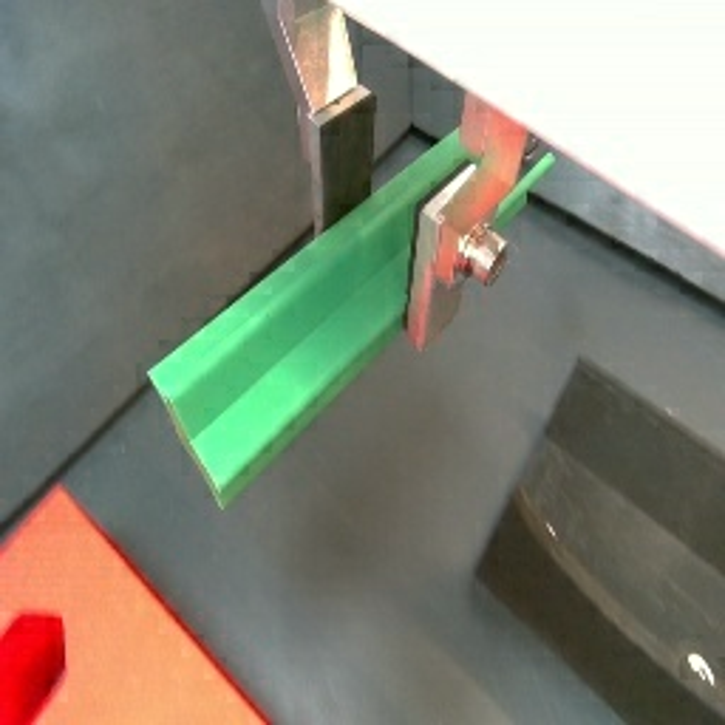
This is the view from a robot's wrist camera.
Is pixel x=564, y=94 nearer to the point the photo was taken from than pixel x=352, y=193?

Yes.

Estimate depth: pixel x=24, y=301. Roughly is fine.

Approximately 25 centimetres.

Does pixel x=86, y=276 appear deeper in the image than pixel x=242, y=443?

Yes.

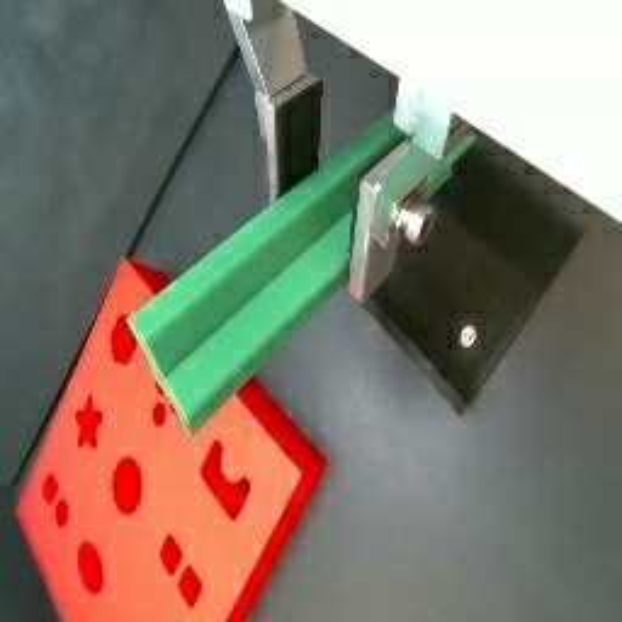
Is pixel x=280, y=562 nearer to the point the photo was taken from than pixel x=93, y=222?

Yes.

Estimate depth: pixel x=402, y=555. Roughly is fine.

Approximately 27 centimetres.

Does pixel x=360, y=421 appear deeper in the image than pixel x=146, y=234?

No.

